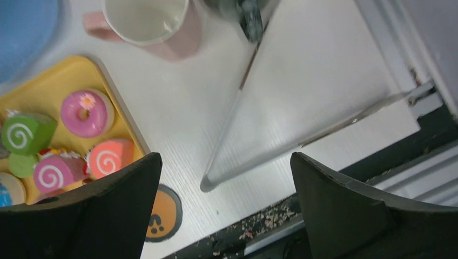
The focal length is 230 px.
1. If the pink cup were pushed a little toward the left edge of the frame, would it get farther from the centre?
Yes
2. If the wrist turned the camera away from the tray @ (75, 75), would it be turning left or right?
Right
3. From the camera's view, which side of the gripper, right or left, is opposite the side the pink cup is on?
Right
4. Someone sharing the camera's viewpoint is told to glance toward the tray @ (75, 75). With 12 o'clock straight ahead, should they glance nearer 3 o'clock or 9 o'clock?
9 o'clock
